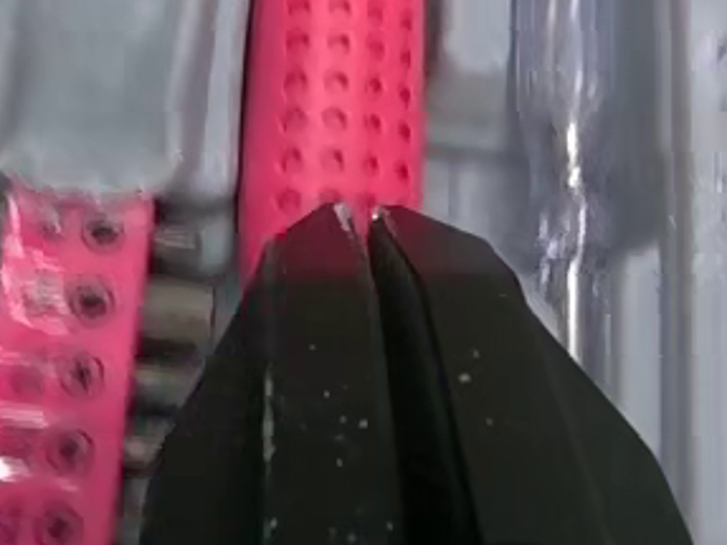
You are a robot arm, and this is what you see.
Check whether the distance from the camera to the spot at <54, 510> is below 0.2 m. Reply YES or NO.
YES
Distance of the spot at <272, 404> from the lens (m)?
0.065 m
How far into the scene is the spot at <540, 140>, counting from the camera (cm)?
12.7 cm
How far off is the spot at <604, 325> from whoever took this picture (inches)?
4.8 in
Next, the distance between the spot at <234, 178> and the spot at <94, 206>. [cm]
1.7 cm
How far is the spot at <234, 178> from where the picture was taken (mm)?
113 mm
